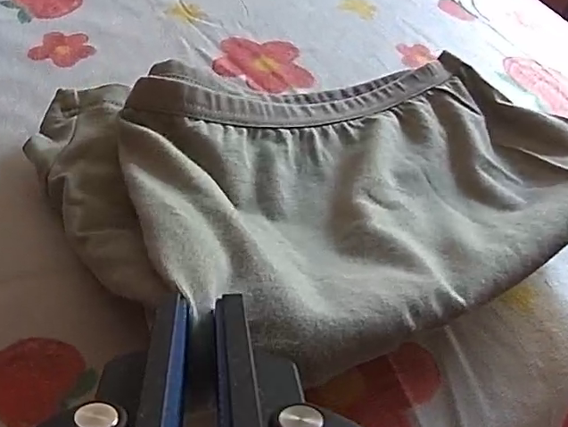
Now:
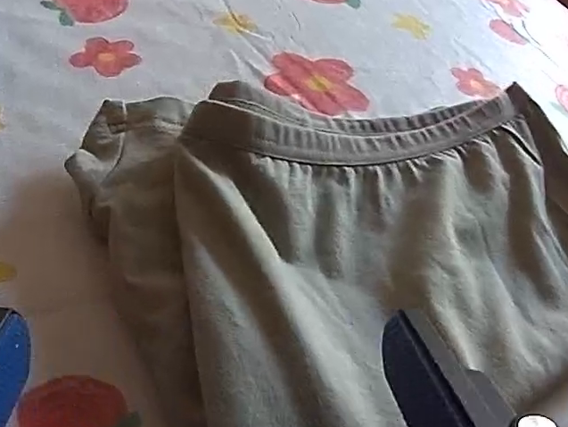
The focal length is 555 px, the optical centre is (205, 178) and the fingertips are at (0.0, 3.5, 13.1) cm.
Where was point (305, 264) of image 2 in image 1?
[247, 210]
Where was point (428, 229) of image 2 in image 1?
[364, 173]
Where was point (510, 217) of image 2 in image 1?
[451, 161]
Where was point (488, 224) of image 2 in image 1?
[430, 168]
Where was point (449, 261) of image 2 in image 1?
[389, 198]
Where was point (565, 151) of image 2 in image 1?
[501, 101]
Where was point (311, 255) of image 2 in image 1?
[252, 202]
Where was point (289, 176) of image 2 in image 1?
[224, 136]
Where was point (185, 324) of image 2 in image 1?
[136, 281]
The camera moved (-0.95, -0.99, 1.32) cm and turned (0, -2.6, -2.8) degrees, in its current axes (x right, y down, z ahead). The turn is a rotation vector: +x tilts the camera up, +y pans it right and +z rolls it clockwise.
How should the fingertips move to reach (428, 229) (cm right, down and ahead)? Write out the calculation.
In image 1: (364, 173)
Lens distortion: too large to triangulate
Depth by eye ≈ 17.9 cm
Right of the camera ≈ 7.7 cm
Down from the camera ≈ 1.7 cm
From the fingertips = (right, down, depth) − fingertips = (7.7, 1.7, 17.9) − (0.0, 3.5, 13.1) = (7.7, -1.8, 4.8) cm
Would closing now pinch that exact spot? no
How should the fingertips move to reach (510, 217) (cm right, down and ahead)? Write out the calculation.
In image 1: (451, 161)
Lens distortion: too large to triangulate
Depth by eye ≈ 19.2 cm
Right of the camera ≈ 11.9 cm
Down from the camera ≈ 1.5 cm
From the fingertips = (right, down, depth) − fingertips = (11.9, 1.5, 19.2) − (0.0, 3.5, 13.1) = (11.9, -2.0, 6.1) cm
Would closing now pinch that exact spot? no
